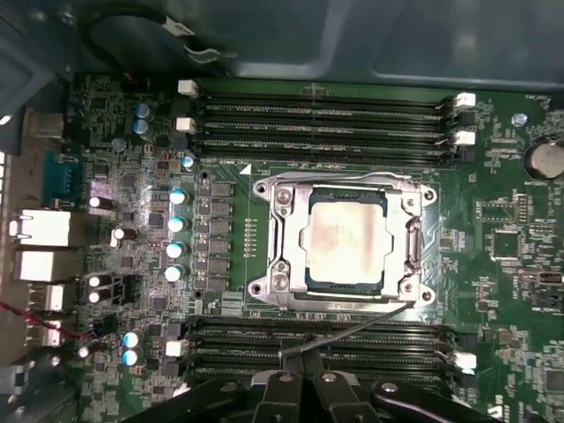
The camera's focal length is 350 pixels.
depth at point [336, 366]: 18.6 centimetres
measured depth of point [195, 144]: 18.3 centimetres
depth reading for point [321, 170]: 19.6 centimetres
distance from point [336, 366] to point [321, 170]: 10.6 centimetres
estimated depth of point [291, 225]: 18.9 centimetres
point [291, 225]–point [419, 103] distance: 10.0 centimetres
